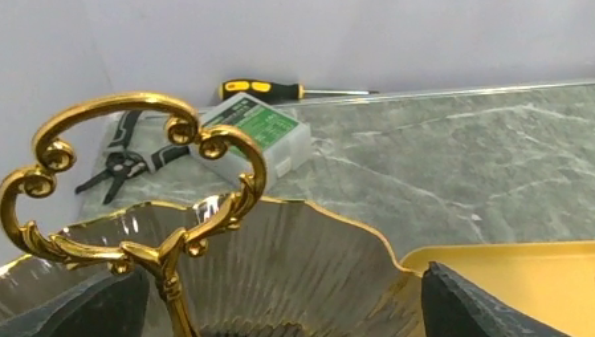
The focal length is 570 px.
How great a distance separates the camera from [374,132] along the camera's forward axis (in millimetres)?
641

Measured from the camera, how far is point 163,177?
0.608 m

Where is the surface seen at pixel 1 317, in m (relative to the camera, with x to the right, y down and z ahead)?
(-0.098, 0.049, 0.186)

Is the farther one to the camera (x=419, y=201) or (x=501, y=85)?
(x=501, y=85)

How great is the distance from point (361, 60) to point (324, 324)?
565mm

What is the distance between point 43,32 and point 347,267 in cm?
47.5

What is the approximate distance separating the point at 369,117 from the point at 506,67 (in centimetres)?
20.5

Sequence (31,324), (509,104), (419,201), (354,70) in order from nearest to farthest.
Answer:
(31,324)
(419,201)
(509,104)
(354,70)

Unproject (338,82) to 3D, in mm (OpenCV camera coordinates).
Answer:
(53, -108, 735)

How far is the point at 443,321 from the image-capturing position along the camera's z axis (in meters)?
0.125

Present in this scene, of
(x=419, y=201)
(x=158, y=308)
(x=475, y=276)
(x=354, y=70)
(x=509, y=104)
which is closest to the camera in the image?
(x=158, y=308)

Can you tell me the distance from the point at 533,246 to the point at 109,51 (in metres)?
0.520

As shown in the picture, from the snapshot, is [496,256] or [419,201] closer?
[496,256]

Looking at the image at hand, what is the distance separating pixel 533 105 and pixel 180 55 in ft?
1.375

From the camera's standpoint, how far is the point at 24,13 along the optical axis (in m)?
0.522

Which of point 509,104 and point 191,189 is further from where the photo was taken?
point 509,104

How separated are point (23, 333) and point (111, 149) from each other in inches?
22.49

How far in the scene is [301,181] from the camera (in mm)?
589

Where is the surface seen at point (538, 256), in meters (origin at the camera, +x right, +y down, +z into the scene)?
(0.211, 0.077, 0.493)

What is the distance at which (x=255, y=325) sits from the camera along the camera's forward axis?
191 millimetres

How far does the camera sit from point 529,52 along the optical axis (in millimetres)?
712

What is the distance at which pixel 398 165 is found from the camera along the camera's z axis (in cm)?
59.8

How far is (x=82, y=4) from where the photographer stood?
0.655m
